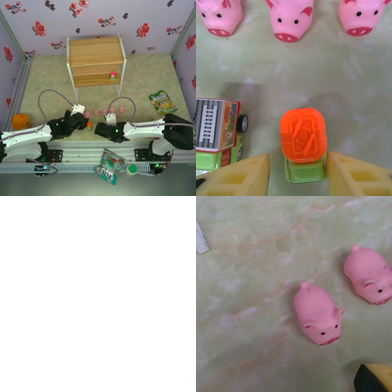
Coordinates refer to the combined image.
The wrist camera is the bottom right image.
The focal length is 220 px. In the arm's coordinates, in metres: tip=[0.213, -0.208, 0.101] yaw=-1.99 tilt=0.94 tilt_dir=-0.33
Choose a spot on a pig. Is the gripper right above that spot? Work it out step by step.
Pig: at (318, 314)
Going straight down, the gripper lands at: (282, 376)
Gap right in the image: about 0.030 m
Gap up in the image: about 0.039 m
Image right, in the arm's axes = (cos(yaw), sin(yaw)) = (cos(-1.99), sin(-1.99)) = (-0.407, -0.913)
Image up, in the arm's axes = (-sin(yaw), cos(yaw)) = (0.913, -0.407)
Move = gap right * image right + gap up * image up = 0.030 * (-0.407, -0.913) + 0.039 * (0.913, -0.407) = (0.023, -0.043) m
Goal = tip + move = (0.213, -0.208) + (0.023, -0.043) = (0.236, -0.251) m
Length of the move = sqrt(0.023^2 + (-0.043)^2) = 0.049 m
Lined up (within 0.02 m)? 0.049 >= 0.02, so no
